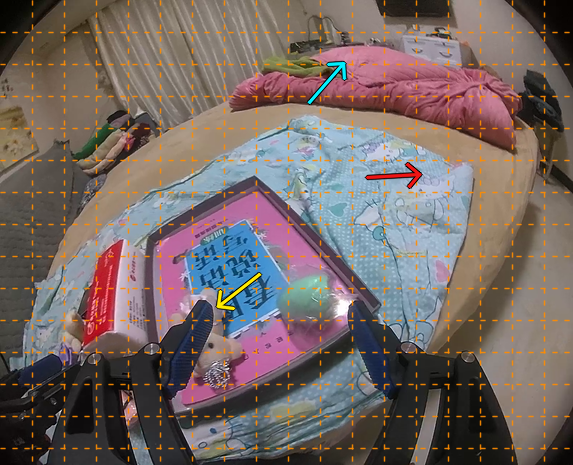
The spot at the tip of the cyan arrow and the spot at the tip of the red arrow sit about 785mm from each other.
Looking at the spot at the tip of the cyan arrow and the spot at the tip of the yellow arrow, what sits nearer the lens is the spot at the tip of the yellow arrow.
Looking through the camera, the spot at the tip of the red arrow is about 290mm away.
